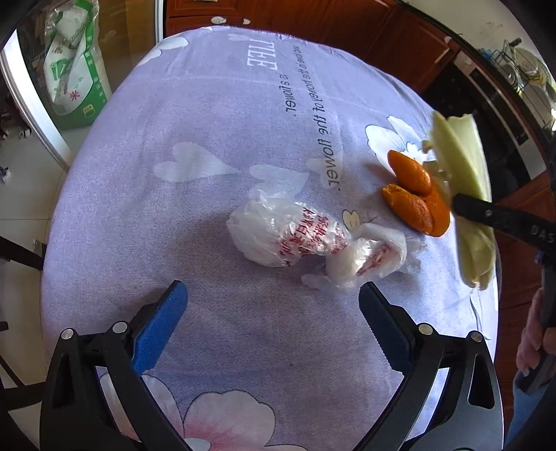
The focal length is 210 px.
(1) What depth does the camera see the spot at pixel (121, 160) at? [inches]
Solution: 5.0 inches.
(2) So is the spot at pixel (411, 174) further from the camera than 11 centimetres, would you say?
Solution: Yes.
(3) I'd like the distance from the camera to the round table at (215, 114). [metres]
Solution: 0.162 metres.
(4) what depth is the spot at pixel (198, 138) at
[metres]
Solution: 0.150 metres.
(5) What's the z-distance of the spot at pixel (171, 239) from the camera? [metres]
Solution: 0.121 metres.
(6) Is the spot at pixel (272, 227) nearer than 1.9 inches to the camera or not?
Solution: No.
